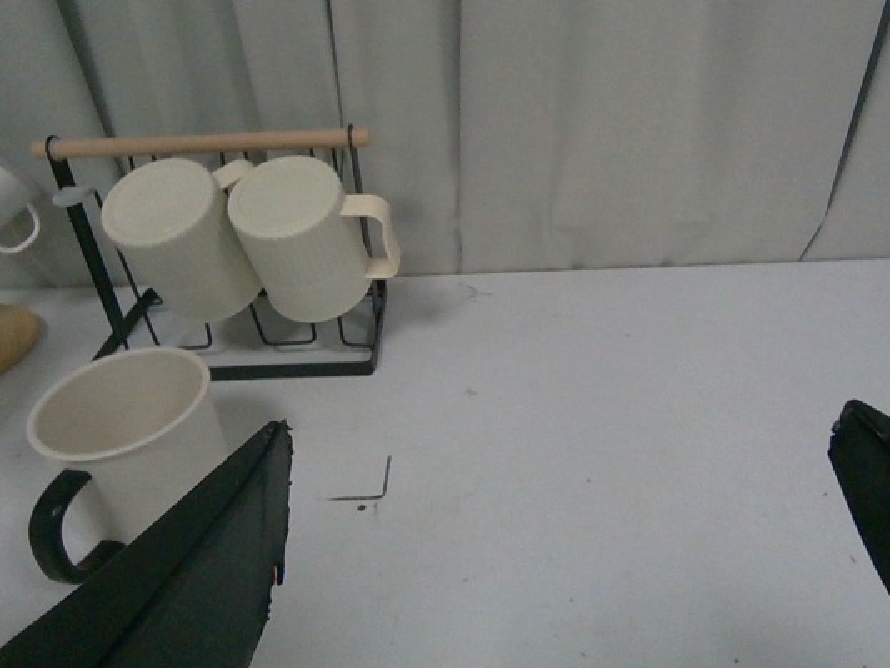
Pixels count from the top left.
1. which way to nudge the arm for the cup seen at (x=130, y=425), left or right
left
2. Depth of the cup seen at (x=130, y=425) from the viewer? Report lengths in mm.
408
